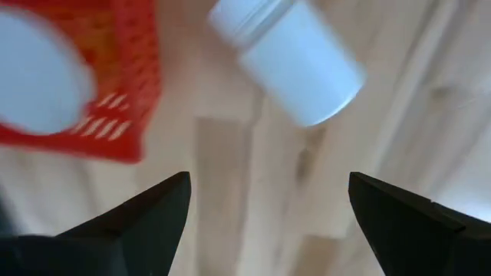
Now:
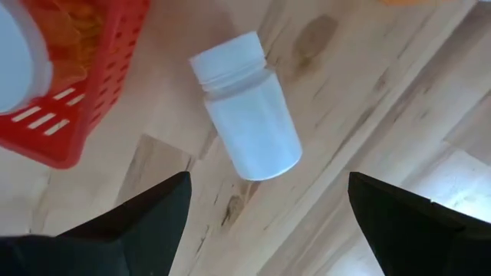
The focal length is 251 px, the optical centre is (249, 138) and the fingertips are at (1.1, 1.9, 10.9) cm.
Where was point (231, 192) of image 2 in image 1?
[298, 148]
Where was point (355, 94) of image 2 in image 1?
out of view
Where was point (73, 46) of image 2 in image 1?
[95, 47]
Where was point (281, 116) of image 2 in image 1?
[323, 41]
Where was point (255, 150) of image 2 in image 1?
[304, 90]
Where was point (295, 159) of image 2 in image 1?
[354, 85]
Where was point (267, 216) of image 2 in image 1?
[344, 161]
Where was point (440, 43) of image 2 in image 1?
out of view
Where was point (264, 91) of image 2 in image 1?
[293, 20]
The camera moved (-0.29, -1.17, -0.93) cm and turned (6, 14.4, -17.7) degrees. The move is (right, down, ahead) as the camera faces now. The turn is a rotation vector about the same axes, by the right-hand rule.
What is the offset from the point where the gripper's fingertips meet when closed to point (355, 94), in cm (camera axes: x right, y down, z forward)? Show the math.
Match in image 1: out of view, so can't triangulate
Estimated depth ≈ 15.4 cm
Right of the camera = (x - centre x) · depth / focal length = (355 - 249) · 15.4 / 251 = 6.5 cm
Down from the camera = (y - centre y) · depth / focal length = (94 - 138) · 15.4 / 251 = -2.7 cm
From the fingertips = (right, down, depth) - fingertips = (6.5, -2.7, 15.4) - (1.1, 1.9, 10.9) = (5.4, -4.6, 4.5) cm
Between the fingers? no
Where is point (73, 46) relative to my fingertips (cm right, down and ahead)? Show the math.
Match in image 1: (95, 47)
Lens distortion: small
With the camera's turn undone = (95, 47) rotated by (-6, -14.4, 17.7) degrees = (42, 2)
Disparity in y = 2 - 46 = -44 px
Pixels from centre = 2 - 138 = -136 px
Depth = (focal length · move down - pixels from centre · move ahead) / disparity = (251 · (-1.17) - (-136) · (-0.93)) / (-44) = (-293.67 - 126.48) / (-44) = -420.15 / (-44) = 9.5 cm
Right of the camera = (x - centre x) · depth / focal length = (73 - 249) · 9.5 / 251 = -6.7 cm
Down from the camera = (y - centre y) · depth / focal length = (46 - 138) · 9.5 / 251 = -3.5 cm
From the fingertips = (right, down, depth) - fingertips = (-6.7, -3.5, 9.5) - (1.1, 1.9, 10.9) = (-7.8, -5.4, -1.4) cm
Between the fingers? no
